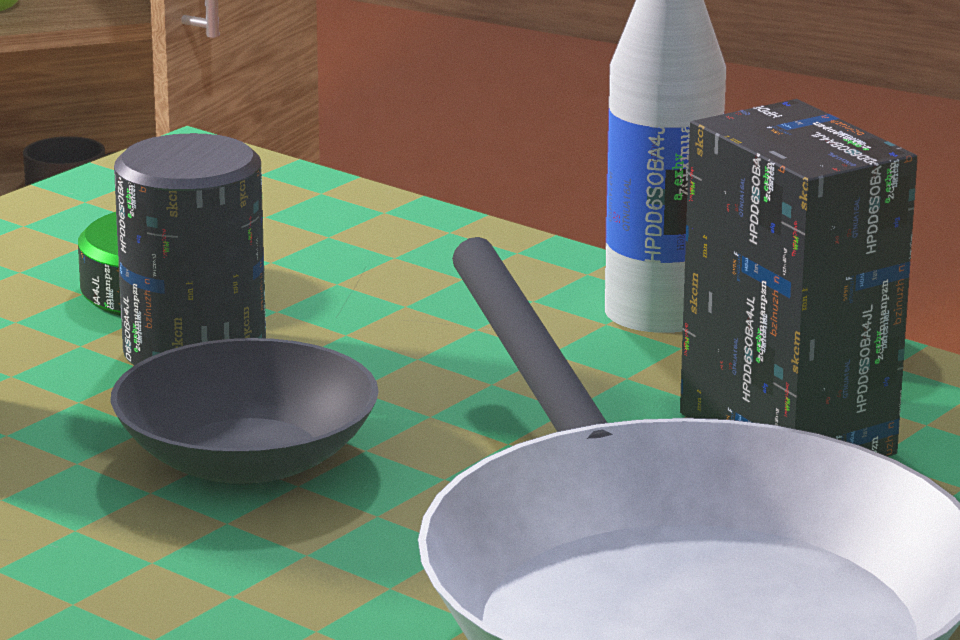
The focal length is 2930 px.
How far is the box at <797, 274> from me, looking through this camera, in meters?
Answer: ~1.35 m.
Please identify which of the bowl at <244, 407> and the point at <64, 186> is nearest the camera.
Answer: The bowl at <244, 407>.
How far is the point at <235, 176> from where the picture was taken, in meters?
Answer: ~1.46 m.
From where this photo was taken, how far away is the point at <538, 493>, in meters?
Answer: ~1.32 m.
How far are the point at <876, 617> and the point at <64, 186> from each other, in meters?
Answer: ~0.67 m.
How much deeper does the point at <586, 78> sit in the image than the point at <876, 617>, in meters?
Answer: ~2.84 m.
